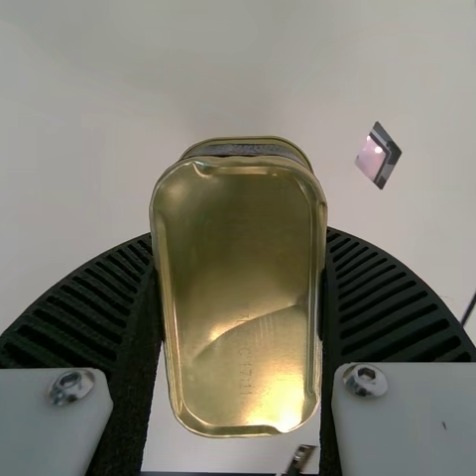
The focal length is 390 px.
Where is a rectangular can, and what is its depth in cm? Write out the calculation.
Pixel: (239, 207)
Opposite edges: (160, 289), (318, 285)
Span in the image = √((318 − 160)² + (289 − 285)²) = 158 px
Physical span ≈ 4.5 cm
Distance = focal length × physical span / span in the image = 390 × 4.5 / 158 = 11.1 cm
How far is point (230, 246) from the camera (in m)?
0.11
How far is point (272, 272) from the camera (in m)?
0.11
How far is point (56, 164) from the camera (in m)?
0.24
